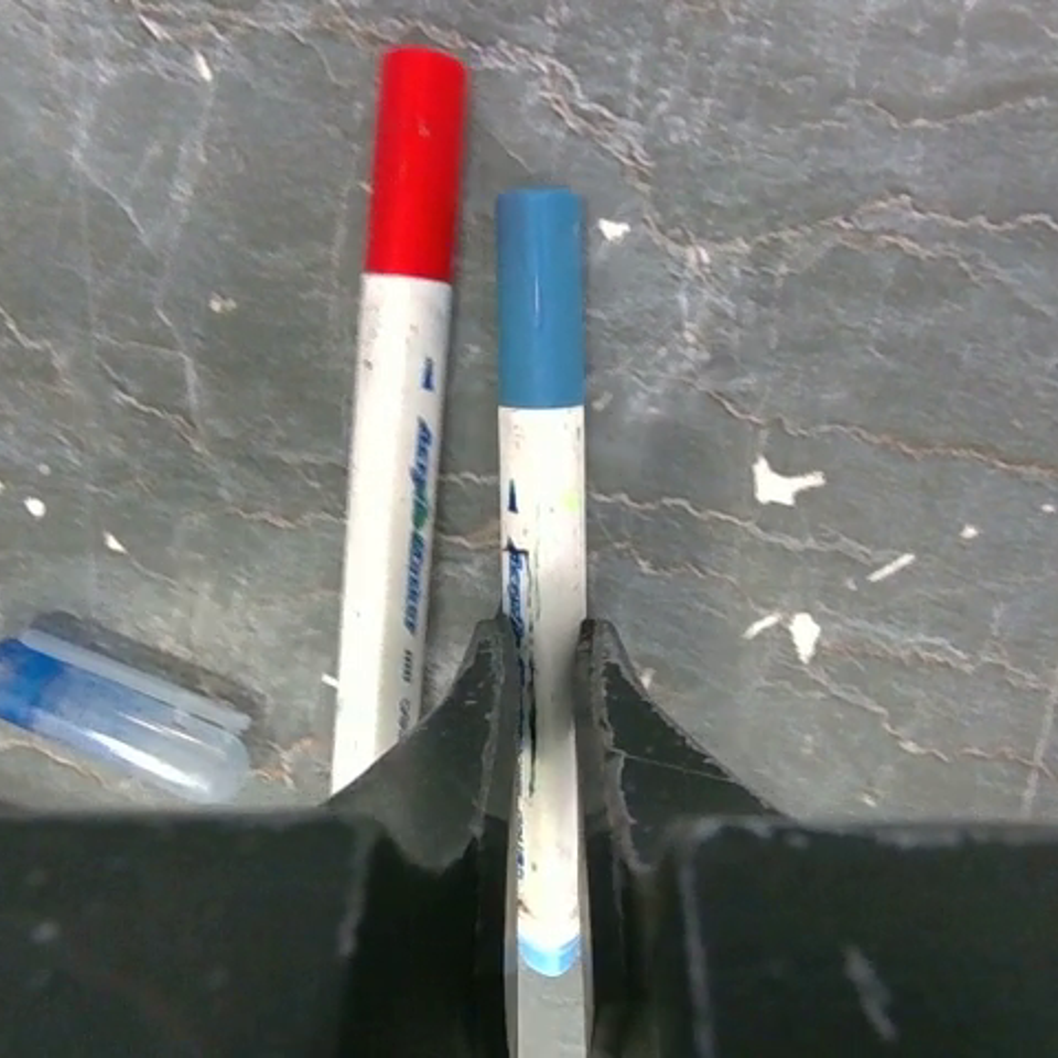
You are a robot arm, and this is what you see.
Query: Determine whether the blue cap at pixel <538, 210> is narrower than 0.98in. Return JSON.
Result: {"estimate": true}
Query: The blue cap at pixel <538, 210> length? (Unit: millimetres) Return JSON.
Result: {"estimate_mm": 30}
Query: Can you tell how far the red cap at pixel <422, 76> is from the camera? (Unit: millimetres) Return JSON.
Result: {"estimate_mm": 130}
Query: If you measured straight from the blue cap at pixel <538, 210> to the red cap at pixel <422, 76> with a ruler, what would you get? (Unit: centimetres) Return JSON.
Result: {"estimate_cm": 2.4}
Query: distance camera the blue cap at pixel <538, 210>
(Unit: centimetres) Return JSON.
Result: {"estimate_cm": 13.2}
